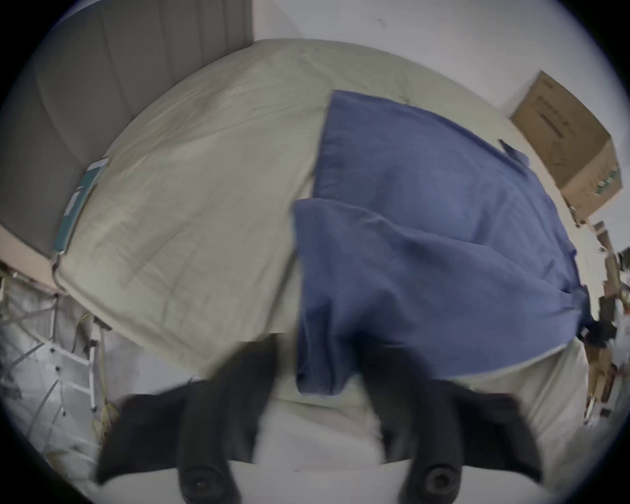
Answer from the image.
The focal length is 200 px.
Which sits in front relative to the camera, point column 246, row 166 or point column 253, row 104? point column 246, row 166
am i right that point column 216, row 127 is further from camera than point column 308, row 372 yes
What depth would a depth sensor at the camera report for point column 312, row 206, in meters? 0.170 metres
